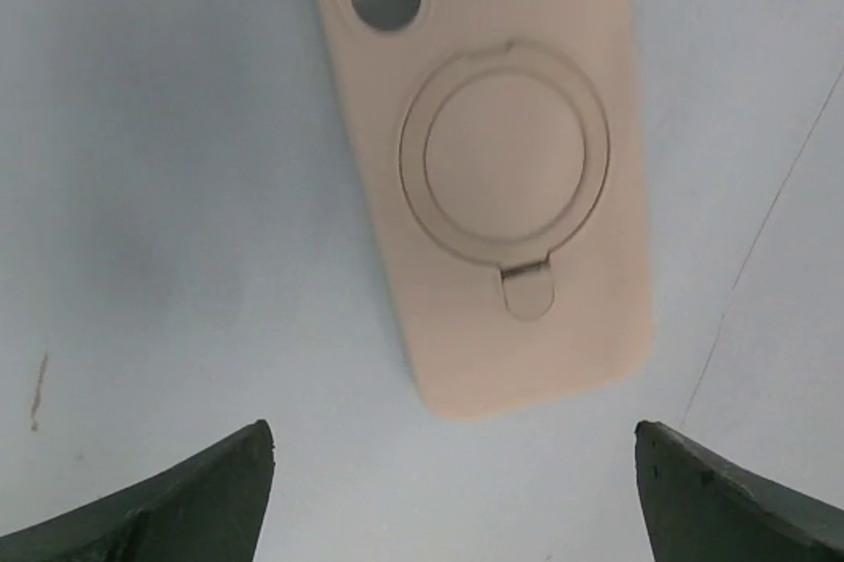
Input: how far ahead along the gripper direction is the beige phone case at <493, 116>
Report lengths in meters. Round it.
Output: around 0.07m
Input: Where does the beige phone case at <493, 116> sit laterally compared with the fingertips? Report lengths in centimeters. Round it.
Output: right by 1cm
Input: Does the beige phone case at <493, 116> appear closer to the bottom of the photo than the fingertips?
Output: no
